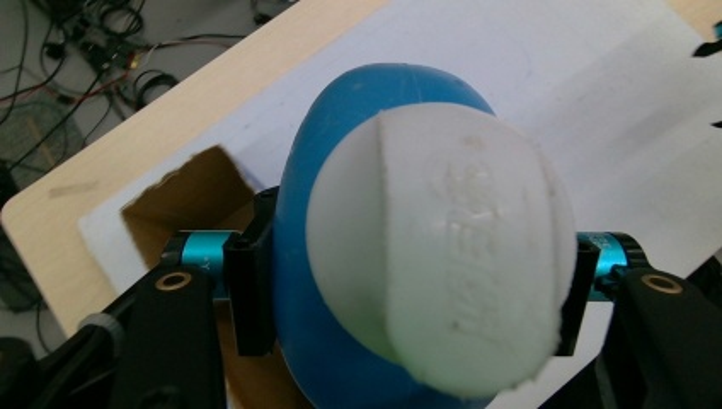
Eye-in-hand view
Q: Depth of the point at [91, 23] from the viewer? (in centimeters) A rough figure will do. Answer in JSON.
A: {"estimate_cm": 135}
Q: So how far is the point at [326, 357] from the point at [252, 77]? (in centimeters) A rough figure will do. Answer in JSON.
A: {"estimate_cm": 49}
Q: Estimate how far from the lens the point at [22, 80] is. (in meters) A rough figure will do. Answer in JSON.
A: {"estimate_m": 1.32}
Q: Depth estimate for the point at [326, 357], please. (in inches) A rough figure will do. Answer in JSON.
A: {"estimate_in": 3}
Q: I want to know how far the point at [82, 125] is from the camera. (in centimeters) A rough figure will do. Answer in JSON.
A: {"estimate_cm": 128}
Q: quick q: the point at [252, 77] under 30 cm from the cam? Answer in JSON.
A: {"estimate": false}
